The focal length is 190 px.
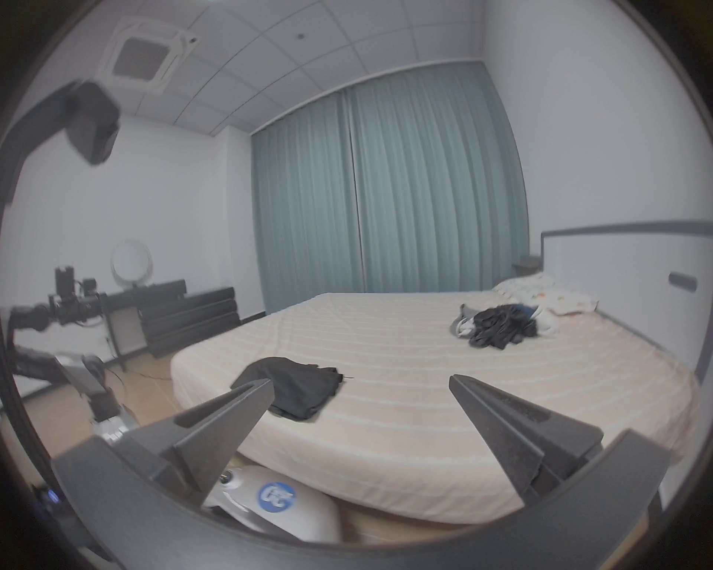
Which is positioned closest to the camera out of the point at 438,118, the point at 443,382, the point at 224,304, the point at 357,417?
the point at 357,417

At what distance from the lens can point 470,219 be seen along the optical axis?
5.260 feet

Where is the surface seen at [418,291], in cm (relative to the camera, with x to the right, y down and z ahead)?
(63.4, 6.6, 189.0)

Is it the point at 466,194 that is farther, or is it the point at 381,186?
the point at 381,186

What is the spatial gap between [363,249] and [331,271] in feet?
1.54

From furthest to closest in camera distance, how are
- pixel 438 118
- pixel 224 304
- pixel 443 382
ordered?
pixel 224 304
pixel 438 118
pixel 443 382

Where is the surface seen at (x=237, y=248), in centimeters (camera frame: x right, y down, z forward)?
(-163.9, -50.6, 238.4)

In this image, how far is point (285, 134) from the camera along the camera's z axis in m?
2.16

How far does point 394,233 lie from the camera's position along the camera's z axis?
74.40 inches

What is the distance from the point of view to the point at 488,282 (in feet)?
5.41

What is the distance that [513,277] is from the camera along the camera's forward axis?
154.8 cm

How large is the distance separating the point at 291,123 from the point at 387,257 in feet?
7.57

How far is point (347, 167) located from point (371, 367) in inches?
81.60

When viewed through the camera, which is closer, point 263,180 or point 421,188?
point 421,188

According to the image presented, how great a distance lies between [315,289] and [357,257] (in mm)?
680

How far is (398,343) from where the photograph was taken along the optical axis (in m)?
0.73

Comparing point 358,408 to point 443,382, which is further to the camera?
point 443,382

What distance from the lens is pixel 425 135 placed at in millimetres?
1586

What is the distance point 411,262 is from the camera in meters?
1.88

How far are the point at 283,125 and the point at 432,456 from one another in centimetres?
341.4

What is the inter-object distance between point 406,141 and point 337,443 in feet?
7.59

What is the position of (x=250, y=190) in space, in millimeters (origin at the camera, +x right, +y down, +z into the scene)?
(-1600, -1437, 2527)

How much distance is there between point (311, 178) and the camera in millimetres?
2118
